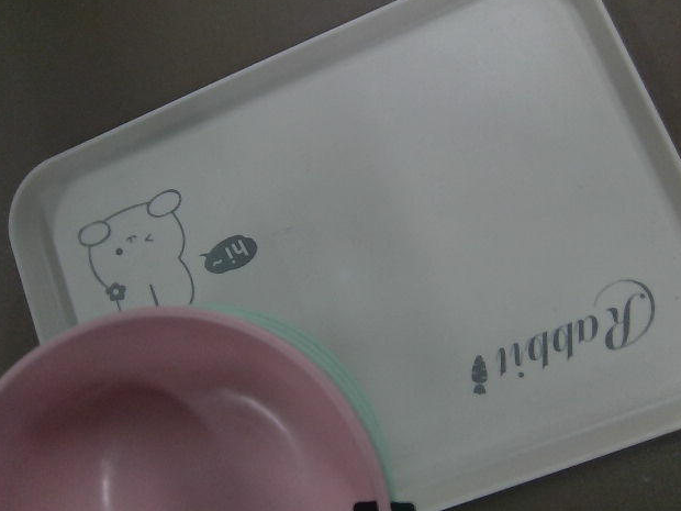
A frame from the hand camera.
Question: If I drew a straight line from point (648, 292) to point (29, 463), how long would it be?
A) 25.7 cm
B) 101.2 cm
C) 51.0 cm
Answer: A

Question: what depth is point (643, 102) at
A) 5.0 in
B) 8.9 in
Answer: B

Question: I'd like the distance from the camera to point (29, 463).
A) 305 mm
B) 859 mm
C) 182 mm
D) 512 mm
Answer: C

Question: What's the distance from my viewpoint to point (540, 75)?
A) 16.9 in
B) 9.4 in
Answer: B

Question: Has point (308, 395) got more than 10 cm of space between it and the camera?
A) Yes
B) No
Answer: A

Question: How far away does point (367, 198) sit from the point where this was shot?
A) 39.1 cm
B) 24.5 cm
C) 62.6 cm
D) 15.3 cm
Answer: B

